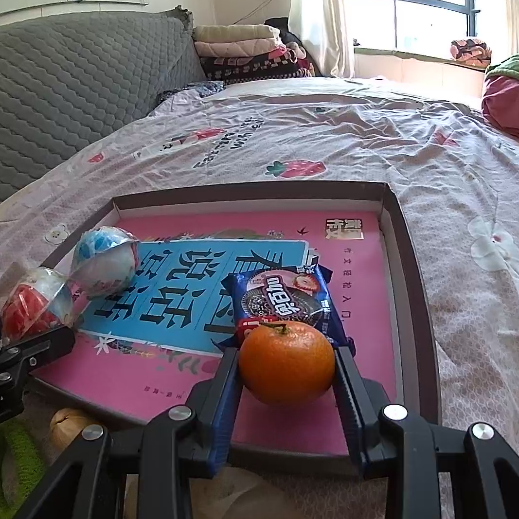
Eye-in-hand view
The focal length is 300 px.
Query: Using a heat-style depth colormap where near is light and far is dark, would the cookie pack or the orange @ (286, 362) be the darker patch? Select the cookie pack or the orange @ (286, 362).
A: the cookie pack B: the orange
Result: A
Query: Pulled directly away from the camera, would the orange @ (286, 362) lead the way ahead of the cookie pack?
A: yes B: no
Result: B
